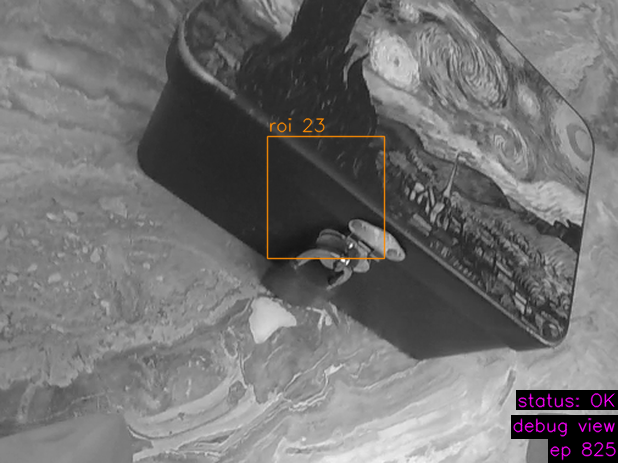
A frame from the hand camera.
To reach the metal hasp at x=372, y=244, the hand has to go right.
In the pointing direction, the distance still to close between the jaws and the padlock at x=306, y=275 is four inches.
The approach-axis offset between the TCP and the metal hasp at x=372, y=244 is three inches.
